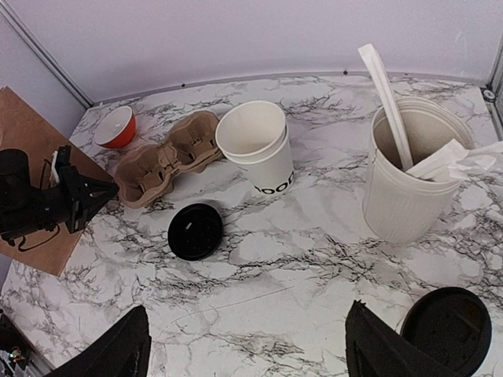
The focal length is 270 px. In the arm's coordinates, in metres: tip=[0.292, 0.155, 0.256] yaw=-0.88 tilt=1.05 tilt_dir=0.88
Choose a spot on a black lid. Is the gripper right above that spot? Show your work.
Black lid: pixel (196, 228)
Going straight down, the gripper lands at: (308, 332)
Error right in the picture ≈ -0.158 m
Error up in the picture ≈ 0.163 m
Picture right, in the arm's axes = (cos(yaw), sin(yaw)) = (cos(-0.88), sin(-0.88)) = (0.637, -0.771)
Picture up, in the arm's axes = (-sin(yaw), cos(yaw)) = (0.771, 0.637)
Move = error right · picture right + error up · picture up = -0.158 · (0.637, -0.771) + 0.163 · (0.771, 0.637) = (0.025, 0.226) m
Target = tip + move = (0.292, 0.155) + (0.025, 0.226) = (0.317, 0.381) m
Distance to move = √(0.025² + 0.226²) = 0.227 m
Lined up (within 0.02 m)? 0.227 ≥ 0.02, so no
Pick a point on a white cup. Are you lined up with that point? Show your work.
White cup: pixel (252, 131)
Going straight down, the gripper lands at: (308, 332)
Error right in the picture ≈ -0.036 m
Error up in the picture ≈ 0.241 m
Picture right, in the arm's axes = (cos(yaw), sin(yaw)) = (cos(-0.88), sin(-0.88)) = (0.637, -0.771)
Picture up, in the arm's axes = (-sin(yaw), cos(yaw)) = (0.771, 0.637)
Move = error right · picture right + error up · picture up = -0.036 · (0.637, -0.771) + 0.241 · (0.771, 0.637) = (0.163, 0.181) m
Target = tip + move = (0.292, 0.155) + (0.163, 0.181) = (0.455, 0.336) m
Distance to move = √(0.163² + 0.181²) = 0.244 m
Lined up (within 0.02 m)? 0.244 ≥ 0.02, so no
